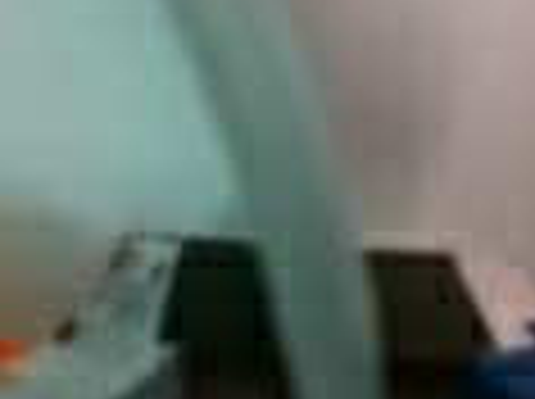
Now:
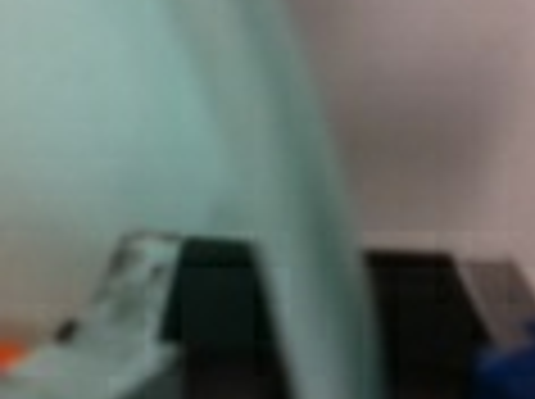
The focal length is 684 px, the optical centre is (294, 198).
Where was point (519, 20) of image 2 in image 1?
out of view
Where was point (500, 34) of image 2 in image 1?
out of view
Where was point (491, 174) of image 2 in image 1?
out of view
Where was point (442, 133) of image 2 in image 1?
out of view
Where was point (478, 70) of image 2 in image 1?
out of view
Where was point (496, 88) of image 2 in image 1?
out of view
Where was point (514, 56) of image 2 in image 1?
out of view
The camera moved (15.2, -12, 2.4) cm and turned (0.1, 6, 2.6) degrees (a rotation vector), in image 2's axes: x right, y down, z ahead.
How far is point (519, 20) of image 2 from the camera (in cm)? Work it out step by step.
In image 1: out of view, so can't triangulate
Depth by eye ≈ 15.7 cm
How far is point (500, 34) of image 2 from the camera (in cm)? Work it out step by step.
In image 1: out of view, so can't triangulate
Depth by eye ≈ 15.9 cm
